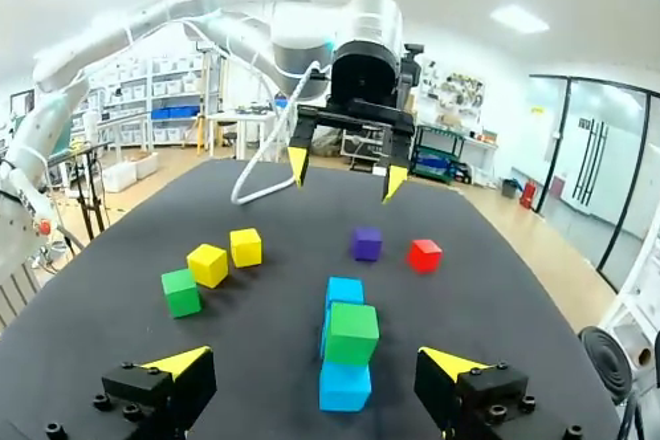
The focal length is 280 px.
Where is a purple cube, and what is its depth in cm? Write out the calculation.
Position in the image: (365, 237)
Edge pixels: (367, 227), (367, 260)
Size in the image = 260 − 227 = 33 px
True size ≈ 4.1 cm
Distance from the camera = focal length × true size / size in the image = 280 × 4.1 / 33 = 34.8 cm
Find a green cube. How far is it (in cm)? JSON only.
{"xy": [353, 324], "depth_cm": 17.1}
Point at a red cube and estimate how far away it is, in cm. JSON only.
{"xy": [424, 256], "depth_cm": 32.6}
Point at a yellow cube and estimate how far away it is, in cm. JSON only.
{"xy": [208, 260], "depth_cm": 25.7}
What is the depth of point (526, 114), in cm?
348.4
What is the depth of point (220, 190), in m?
0.491
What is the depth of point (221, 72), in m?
3.527
